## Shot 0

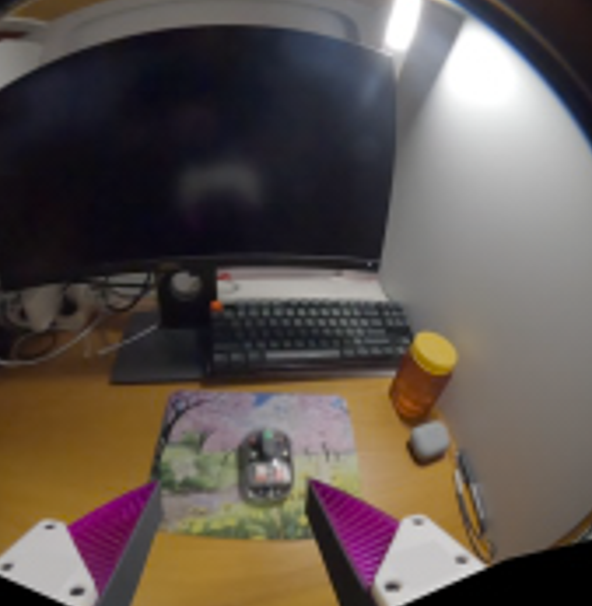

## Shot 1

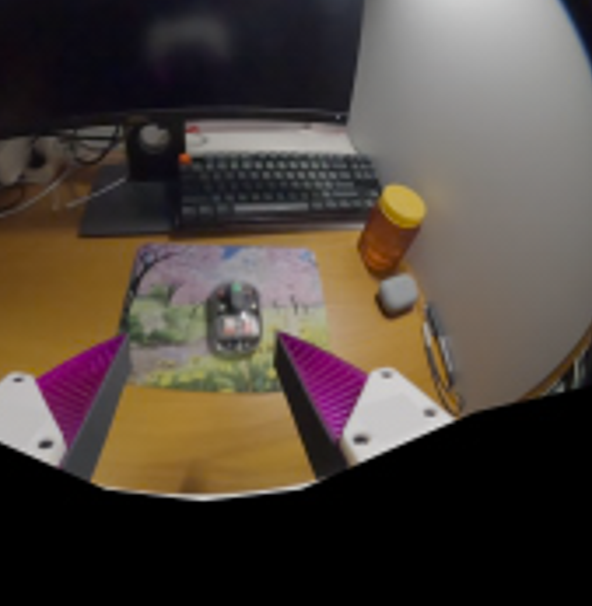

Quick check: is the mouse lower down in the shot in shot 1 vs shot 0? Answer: No
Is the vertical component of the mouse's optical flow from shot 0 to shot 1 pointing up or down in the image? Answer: Up
